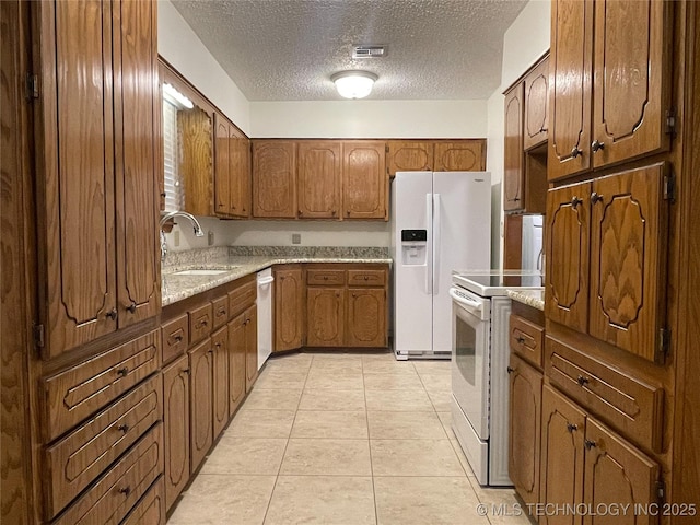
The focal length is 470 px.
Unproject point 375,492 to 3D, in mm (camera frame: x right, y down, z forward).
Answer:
(120, 1078, 2191)

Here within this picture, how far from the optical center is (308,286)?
474 cm

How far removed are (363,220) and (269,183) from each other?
1.07m

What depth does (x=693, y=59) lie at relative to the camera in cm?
96

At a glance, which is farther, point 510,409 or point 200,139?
point 200,139

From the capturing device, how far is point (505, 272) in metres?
2.93

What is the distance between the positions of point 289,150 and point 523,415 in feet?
12.3

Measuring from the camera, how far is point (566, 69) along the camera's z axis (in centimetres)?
153

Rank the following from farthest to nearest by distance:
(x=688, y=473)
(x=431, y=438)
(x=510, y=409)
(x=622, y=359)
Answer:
(x=431, y=438) → (x=510, y=409) → (x=622, y=359) → (x=688, y=473)

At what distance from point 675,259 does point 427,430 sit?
2.17 metres

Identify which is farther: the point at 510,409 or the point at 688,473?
the point at 510,409

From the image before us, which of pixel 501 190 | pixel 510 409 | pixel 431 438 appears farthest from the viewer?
pixel 501 190

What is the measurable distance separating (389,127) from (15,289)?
4.41 m

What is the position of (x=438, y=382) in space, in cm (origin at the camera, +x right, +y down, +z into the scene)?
(73, 99, 387)

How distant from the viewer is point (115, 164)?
4.49 feet

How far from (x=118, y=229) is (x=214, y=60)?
9.33ft

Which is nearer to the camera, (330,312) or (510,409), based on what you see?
(510,409)

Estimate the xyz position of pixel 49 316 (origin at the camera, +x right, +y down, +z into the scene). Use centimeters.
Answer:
(-69, 12, 107)

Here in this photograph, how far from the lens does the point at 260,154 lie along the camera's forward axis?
4.96 meters

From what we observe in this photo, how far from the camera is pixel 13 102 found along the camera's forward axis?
1.00 meters

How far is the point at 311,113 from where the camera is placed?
16.5 ft

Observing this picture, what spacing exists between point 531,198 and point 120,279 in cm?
235

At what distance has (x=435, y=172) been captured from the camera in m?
4.62
